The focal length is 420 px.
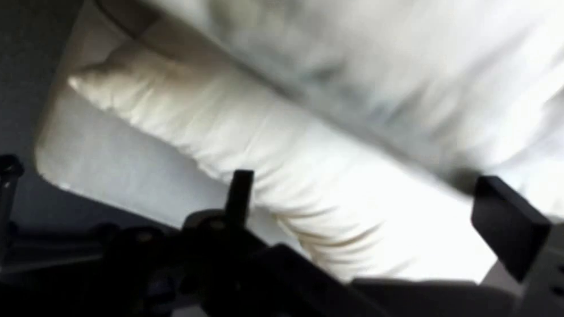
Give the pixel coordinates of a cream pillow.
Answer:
(320,156)

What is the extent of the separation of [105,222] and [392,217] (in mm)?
1179

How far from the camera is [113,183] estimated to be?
47.1 centimetres

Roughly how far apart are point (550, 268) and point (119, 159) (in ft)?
1.38

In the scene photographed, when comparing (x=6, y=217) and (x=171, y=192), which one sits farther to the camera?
(x=6, y=217)

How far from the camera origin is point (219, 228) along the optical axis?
114 millimetres

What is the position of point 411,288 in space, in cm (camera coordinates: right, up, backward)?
(2.9, -3.0, -9.6)

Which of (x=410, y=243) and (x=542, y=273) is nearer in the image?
(x=542, y=273)

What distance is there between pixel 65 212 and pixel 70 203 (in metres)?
0.04

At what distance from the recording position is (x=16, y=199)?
4.019 feet

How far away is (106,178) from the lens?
465 millimetres

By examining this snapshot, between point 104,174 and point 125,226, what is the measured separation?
92.0 cm

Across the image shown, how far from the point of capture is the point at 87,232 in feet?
4.33

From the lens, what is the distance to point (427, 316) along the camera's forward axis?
0.09 meters

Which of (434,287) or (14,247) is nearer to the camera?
(434,287)

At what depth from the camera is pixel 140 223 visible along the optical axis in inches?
51.73

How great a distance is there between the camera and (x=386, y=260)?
33.2 centimetres

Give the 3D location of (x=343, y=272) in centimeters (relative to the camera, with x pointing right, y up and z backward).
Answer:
(4.9, -9.2, -33.7)
